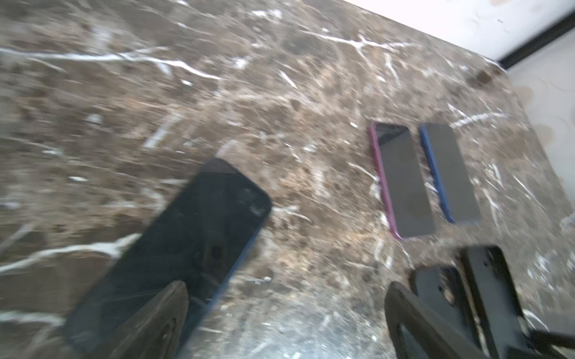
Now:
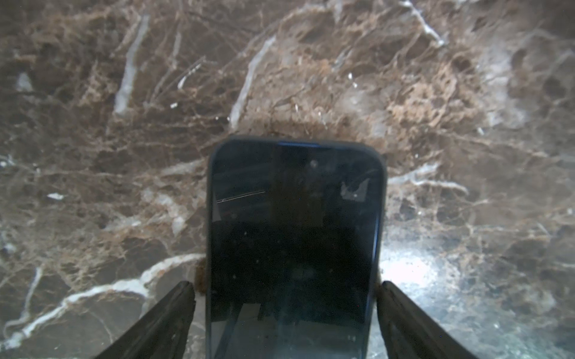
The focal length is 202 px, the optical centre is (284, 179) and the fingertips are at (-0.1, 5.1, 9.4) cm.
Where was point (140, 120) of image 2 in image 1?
[158, 153]
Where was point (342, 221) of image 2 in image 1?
[243, 220]
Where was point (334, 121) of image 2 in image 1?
[255, 177]
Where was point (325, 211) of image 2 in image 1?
[240, 211]
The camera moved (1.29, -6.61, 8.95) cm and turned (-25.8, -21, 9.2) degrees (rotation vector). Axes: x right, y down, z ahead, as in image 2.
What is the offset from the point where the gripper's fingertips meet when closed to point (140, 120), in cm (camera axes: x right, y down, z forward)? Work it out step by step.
Same point in image 1: (158, 153)
Lens distortion: small
With the camera's turn undone = (158, 153) rotated by (25.8, 21, -9.2) degrees = (226, 76)
Disparity in x = 226 − 140 = 86 px
Pixels from centre = 226 − 284 = -58 px
Depth = (focal length × move right − pixels from centre × move ahead) / disparity = (202 × 1.29 − (-58) × 8.95) / 86 = (260.58 − (-519.1)) / 86 = 779.68 / 86 = 9.1 cm
Right of the camera ≈ -6.5 cm
Down from the camera ≈ -2.5 cm
Offset = (right, down, depth) − fingertips = (-6.5, -2.5, 9.1) − (-0.1, 5.1, 9.4) = (-6.4, -7.6, -0.3) cm
Between the fingers? no
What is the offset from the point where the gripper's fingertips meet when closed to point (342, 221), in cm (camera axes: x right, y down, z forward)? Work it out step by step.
Same point in image 1: (243, 220)
Lens distortion: small
With the camera's turn undone = (243, 220) rotated by (25.8, 21, -9.2) degrees = (318, 127)
Disparity in y = 127 − 221 = -94 px
Pixels from centre = 127 − 179 = -52 px
Depth = (focal length × move down − pixels from centre × move ahead) / disparity = (202 × (-6.61) − (-52) × 8.95) / (-94) = (-1335.22 − (-465.4)) / (-94) = -869.82 / (-94) = 9.3 cm
Right of the camera ≈ 2.6 cm
Down from the camera ≈ 1.8 cm
Offset = (right, down, depth) − fingertips = (2.6, 1.8, 9.3) − (-0.1, 5.1, 9.4) = (2.7, -3.3, -0.1) cm
Between the fingers? no
